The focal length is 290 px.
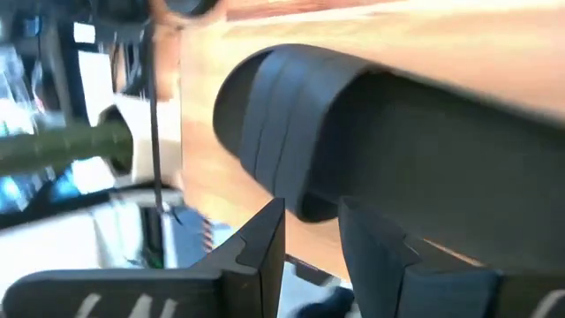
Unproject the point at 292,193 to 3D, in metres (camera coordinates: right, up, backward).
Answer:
(0.003, -0.022, -0.186)

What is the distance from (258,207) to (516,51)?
0.22 meters

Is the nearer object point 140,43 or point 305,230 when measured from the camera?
point 305,230

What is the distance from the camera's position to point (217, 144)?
29.6 centimetres

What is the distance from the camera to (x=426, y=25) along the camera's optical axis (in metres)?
0.17

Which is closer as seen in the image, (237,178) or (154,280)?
(154,280)

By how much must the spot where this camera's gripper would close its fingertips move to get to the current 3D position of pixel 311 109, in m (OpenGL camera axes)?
(0.003, 0.048, -0.059)

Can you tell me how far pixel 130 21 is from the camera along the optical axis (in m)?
0.56

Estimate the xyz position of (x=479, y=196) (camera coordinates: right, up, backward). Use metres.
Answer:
(0.113, -0.022, -0.168)

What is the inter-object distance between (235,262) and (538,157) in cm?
17.3

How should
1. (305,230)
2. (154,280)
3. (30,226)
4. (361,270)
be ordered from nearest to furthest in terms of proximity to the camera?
(154,280), (361,270), (305,230), (30,226)

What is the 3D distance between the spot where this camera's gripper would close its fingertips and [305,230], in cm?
14.6

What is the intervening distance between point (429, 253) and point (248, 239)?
0.138ft

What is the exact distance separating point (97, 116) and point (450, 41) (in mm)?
511

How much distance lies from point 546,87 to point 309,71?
12.2 cm

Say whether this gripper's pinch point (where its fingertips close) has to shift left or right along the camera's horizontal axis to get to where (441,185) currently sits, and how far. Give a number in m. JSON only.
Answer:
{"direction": "right", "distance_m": 0.085}

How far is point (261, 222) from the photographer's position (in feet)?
0.27

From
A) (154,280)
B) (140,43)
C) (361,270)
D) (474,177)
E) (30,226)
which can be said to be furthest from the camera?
(140,43)

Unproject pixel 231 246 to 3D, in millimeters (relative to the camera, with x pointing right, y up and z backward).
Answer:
(-13, -20, -67)

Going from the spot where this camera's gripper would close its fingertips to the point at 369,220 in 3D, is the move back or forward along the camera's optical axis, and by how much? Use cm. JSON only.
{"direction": "back", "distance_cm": 2.6}

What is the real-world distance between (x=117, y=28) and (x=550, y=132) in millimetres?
685

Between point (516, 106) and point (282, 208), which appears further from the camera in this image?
point (516, 106)

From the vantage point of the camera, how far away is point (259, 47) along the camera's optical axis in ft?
0.80

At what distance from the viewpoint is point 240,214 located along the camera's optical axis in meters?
0.29

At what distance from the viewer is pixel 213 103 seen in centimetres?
28.9

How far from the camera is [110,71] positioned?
72.0 cm

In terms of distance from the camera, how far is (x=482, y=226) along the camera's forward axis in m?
0.17
